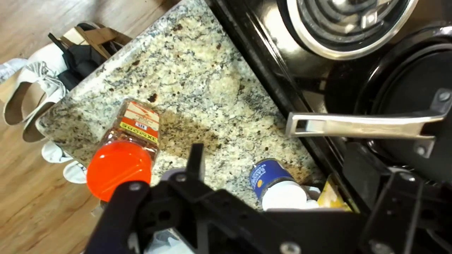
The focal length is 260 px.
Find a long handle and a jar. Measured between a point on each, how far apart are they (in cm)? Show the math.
Long handle: pixel (308, 124), depth: about 23.3 cm
Jar: pixel (123, 161), depth: about 23.0 cm
Gap across the image: about 16.8 cm
Depth gap = 23.3 - 23.0 = 0.3 cm
Total distance = sqrt(gap across the image^2 + depth gap^2) = sqrt(16.8^2 + 0.3^2) = 16.8 cm
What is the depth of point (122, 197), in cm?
10.0
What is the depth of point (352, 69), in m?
0.352
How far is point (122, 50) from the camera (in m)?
0.338
